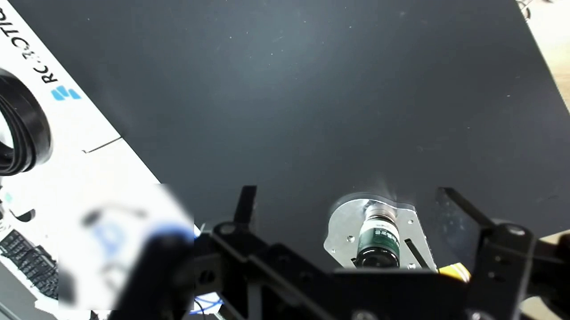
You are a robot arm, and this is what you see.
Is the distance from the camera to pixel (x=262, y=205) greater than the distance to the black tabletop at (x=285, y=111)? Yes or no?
yes
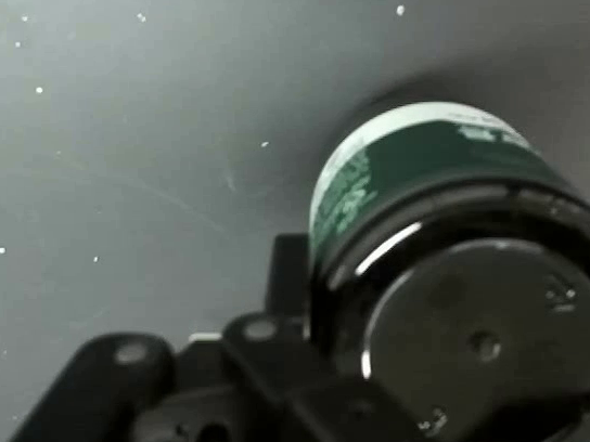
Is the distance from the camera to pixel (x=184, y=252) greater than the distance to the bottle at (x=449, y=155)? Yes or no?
yes
